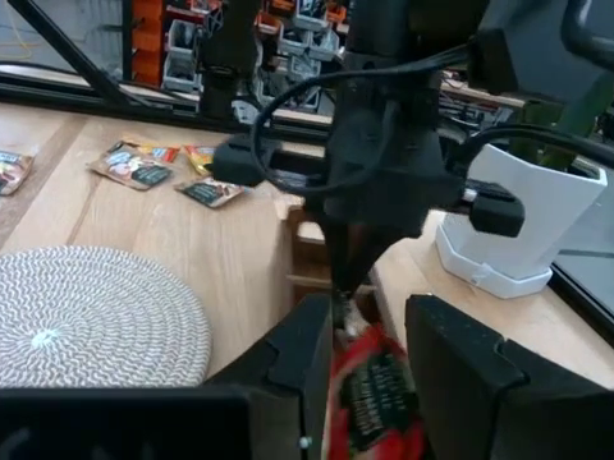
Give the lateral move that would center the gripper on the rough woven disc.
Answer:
19.1 cm left
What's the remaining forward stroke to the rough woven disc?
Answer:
13.7 cm
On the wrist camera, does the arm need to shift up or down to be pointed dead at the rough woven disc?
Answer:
down
